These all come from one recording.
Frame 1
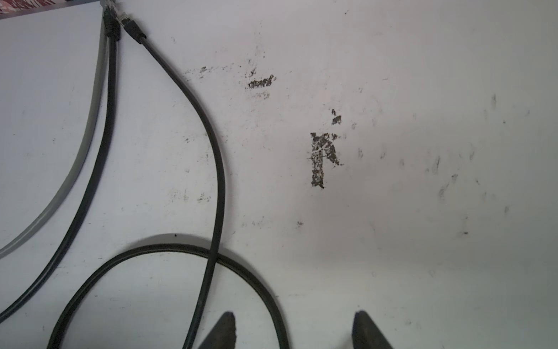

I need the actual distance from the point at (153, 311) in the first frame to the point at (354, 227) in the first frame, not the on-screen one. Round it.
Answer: 7 in
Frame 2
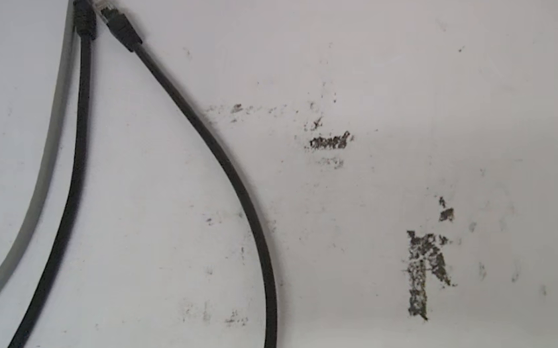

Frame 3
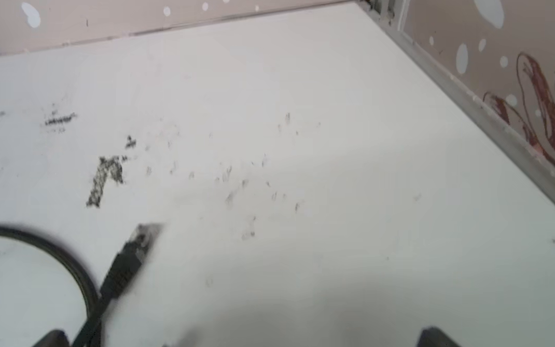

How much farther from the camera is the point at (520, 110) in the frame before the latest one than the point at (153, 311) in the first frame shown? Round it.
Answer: 4 in
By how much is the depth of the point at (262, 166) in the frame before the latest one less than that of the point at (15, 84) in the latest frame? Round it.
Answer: 2 in
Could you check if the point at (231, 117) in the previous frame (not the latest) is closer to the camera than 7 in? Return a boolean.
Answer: False
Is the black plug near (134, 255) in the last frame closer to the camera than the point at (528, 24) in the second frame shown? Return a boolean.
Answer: True
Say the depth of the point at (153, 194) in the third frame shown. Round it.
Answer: 9 in
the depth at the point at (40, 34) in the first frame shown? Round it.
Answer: 12 in
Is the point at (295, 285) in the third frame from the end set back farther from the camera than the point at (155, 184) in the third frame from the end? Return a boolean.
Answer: False
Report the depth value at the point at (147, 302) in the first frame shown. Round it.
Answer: 7 in
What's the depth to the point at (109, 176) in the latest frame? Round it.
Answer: 10 in
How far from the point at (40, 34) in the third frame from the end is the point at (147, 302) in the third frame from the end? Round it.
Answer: 13 in
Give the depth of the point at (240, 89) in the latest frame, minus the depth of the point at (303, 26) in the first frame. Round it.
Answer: 3 in
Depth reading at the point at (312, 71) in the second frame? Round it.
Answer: 12 in
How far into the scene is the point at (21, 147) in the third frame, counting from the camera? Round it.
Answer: 11 in
